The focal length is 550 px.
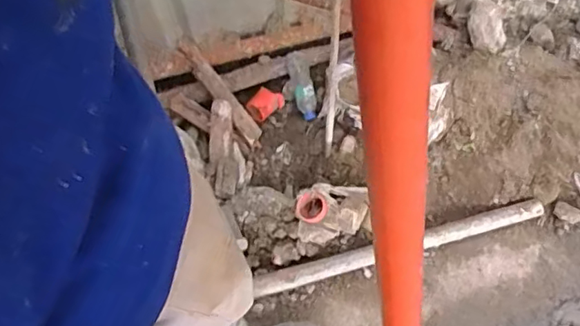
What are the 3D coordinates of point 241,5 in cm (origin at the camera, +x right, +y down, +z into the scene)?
(-12.7, -43.7, 156.5)

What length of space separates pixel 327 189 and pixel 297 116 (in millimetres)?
264

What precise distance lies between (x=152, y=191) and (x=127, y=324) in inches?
3.78

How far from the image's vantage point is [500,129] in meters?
1.465

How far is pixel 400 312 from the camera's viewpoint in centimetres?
39.1

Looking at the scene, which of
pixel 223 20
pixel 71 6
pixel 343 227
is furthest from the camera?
pixel 223 20

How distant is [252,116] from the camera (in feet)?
5.181

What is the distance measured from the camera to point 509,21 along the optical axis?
1.729 metres

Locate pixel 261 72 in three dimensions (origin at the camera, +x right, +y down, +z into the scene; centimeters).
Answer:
(-7.5, -25.8, 159.4)

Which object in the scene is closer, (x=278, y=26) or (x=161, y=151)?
(x=161, y=151)

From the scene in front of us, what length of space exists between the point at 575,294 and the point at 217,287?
1.022 metres

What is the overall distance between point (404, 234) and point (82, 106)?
183mm

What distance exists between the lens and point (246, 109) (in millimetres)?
1552

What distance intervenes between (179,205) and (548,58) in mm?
1473

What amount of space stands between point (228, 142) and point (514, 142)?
2.555 feet

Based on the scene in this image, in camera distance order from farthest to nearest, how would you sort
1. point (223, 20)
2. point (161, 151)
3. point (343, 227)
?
point (223, 20)
point (343, 227)
point (161, 151)

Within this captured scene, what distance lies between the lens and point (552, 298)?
1.353 meters

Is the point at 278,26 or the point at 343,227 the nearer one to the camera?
the point at 343,227

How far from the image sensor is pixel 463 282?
55.02 inches

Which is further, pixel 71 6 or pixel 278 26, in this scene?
pixel 278 26

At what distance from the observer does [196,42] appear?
1509 millimetres

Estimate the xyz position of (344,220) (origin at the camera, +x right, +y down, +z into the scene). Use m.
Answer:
(0.143, 0.150, 1.395)

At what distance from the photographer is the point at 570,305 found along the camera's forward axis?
4.399 ft
